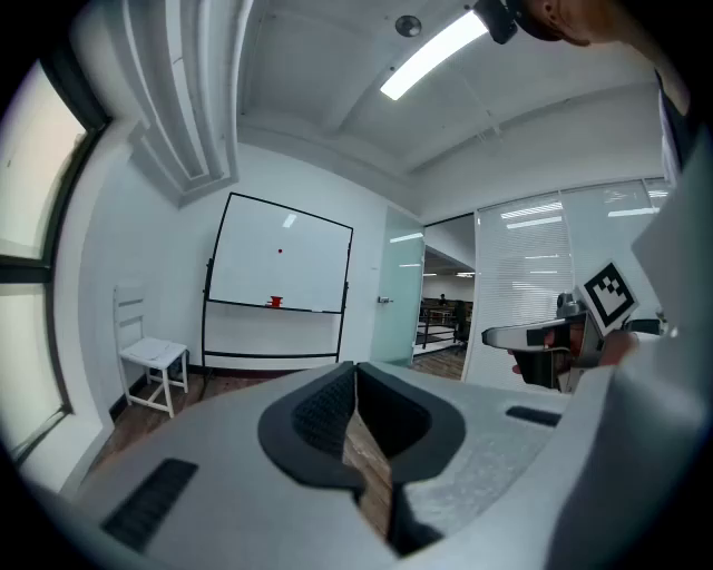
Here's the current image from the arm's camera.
**Question:** the depth at the spot at <445, 334>?
A: 12.7 feet
B: 8.6 feet
**Answer:** A

**Question:** Find the depth of the spot at <486, 381>.
A: 17.3 feet
B: 7.7 feet
C: 11.6 feet
D: 5.2 feet
**Answer:** D

**Question:** Please report the distance between the lens and the spot at <442, 237>.
A: 10.6 feet
B: 22.6 feet
**Answer:** A

**Question:** Guess how far the spot at <302, 281> is from the lens.
A: 4.8 feet
B: 7.0 feet
C: 3.3 feet
**Answer:** A

**Question:** depth of the spot at <305, 282>
A: 4.9 feet
B: 23.9 feet
C: 8.3 feet
D: 14.1 feet
**Answer:** A

**Question:** How far does the camera sit from the spot at <354, 149>?
A: 7.4 feet
B: 4.8 feet
**Answer:** A

